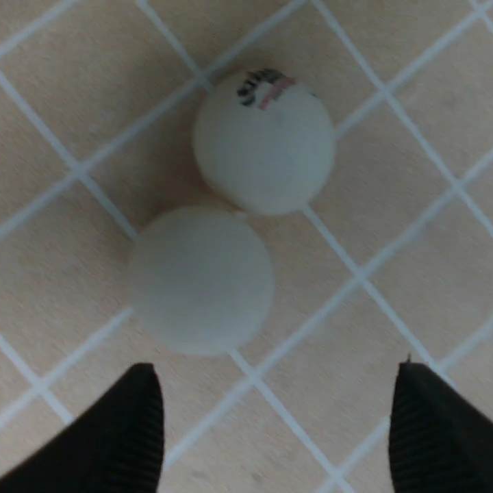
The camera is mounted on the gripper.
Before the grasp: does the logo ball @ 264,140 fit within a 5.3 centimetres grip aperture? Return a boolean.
true
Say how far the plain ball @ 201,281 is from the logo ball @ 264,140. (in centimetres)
Approximately 4.0 centimetres.
